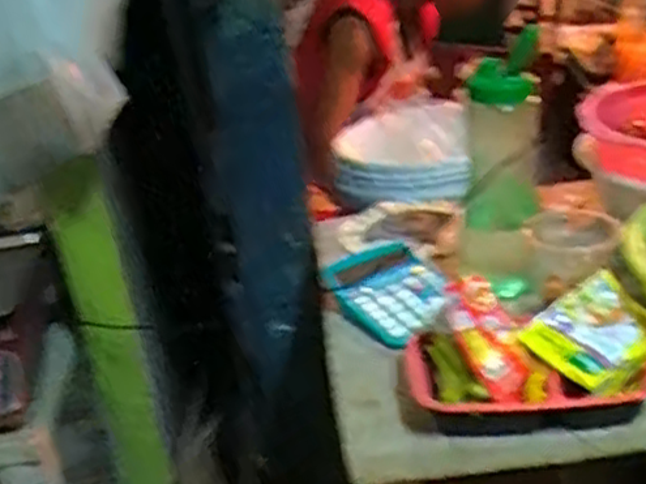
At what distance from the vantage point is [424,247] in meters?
1.142

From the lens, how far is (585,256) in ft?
2.761

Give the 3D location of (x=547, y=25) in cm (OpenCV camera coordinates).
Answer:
(56.0, -54.0, 221.0)

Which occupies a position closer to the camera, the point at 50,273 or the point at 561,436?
the point at 561,436

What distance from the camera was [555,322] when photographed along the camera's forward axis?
2.672ft

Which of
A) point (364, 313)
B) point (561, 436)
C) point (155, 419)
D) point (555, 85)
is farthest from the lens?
point (555, 85)

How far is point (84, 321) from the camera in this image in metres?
1.094

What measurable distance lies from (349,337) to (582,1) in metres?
1.472

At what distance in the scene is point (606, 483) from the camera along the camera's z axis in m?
1.383

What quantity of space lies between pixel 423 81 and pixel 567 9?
0.376 meters

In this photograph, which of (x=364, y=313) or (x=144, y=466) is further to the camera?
(x=144, y=466)

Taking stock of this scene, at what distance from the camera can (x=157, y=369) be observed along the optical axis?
3.950ft

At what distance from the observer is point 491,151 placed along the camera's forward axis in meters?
0.967

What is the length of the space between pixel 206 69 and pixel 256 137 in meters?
0.110

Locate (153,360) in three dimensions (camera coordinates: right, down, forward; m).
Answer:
(-0.225, 0.158, 1.188)

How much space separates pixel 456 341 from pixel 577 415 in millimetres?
121

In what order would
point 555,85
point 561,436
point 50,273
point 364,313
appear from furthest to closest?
point 555,85
point 50,273
point 364,313
point 561,436

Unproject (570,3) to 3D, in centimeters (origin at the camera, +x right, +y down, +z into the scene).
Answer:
(58.5, -56.3, 208.8)

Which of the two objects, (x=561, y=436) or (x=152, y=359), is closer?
(x=561, y=436)

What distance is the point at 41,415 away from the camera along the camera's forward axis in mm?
1056

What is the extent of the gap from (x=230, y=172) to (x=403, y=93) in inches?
38.82

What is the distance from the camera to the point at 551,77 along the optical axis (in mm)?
2135

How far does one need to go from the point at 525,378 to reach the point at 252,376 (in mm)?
579
